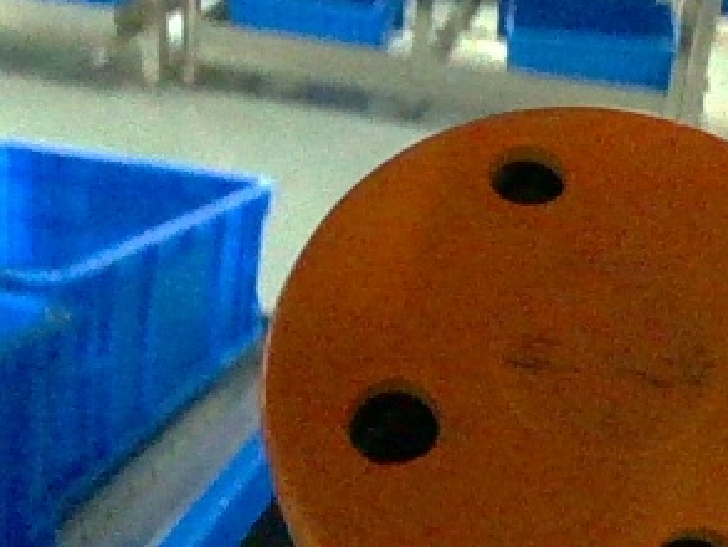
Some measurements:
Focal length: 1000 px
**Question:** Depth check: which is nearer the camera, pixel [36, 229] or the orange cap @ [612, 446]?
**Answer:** the orange cap @ [612, 446]

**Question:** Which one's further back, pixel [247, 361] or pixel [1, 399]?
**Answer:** pixel [247, 361]

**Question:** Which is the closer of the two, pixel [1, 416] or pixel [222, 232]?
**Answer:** pixel [1, 416]

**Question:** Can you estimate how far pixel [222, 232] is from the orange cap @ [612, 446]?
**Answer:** 84 cm

